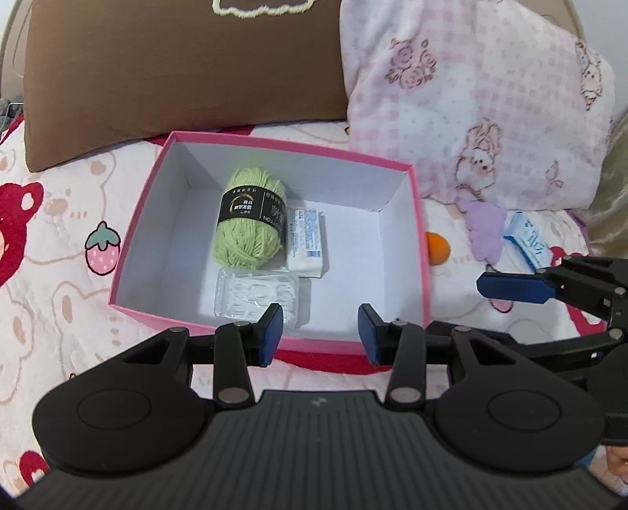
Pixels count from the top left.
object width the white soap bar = 4 centimetres.
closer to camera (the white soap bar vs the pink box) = The pink box.
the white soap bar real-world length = 9 centimetres.
